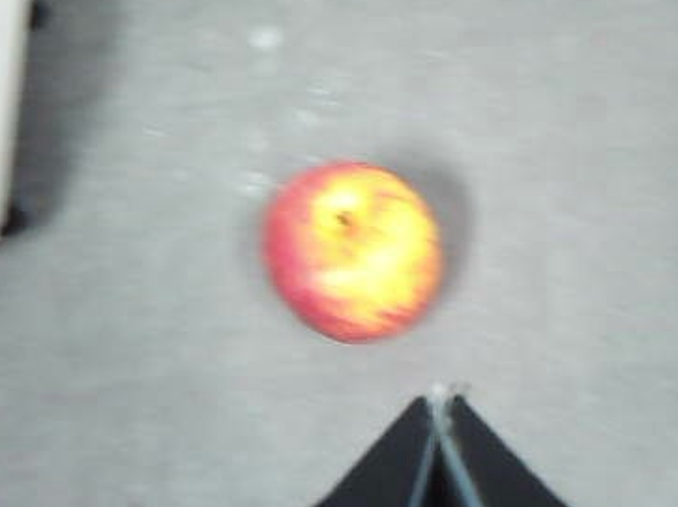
<question>10cm of clearance, enough for the apple near 354,251?</question>
<answer>Yep</answer>
<question>Give the depth of the apple near 354,251 relative to the camera. (Unit: cm) No need to be exact.</question>
<answer>34cm</answer>
